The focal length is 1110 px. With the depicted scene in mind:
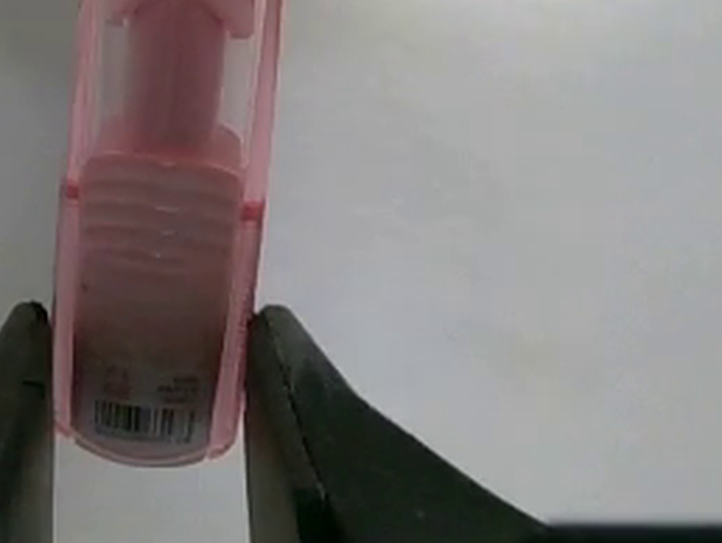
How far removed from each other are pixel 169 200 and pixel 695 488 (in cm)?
14.3

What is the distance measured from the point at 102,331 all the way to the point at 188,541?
10.1 centimetres

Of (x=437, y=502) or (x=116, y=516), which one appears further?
(x=116, y=516)

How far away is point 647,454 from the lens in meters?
0.23

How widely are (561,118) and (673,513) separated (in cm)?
8.9

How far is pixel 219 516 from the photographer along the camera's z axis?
21.9 cm

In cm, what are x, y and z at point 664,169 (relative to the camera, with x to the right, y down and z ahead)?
(5.1, -1.8, 19.7)

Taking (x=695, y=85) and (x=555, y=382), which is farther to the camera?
(x=555, y=382)

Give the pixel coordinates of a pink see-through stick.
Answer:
(172, 102)

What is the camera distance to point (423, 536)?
0.08 metres

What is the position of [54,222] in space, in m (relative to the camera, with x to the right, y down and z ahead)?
(-0.052, -0.008, 0.181)

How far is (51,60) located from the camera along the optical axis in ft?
0.56

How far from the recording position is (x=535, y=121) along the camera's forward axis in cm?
19.0

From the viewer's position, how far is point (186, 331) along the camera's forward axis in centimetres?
13.3

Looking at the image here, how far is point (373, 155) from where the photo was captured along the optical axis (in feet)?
0.62

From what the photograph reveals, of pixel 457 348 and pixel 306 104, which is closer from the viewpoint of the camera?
pixel 306 104

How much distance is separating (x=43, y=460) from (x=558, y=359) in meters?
0.13

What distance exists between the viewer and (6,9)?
16.7 cm
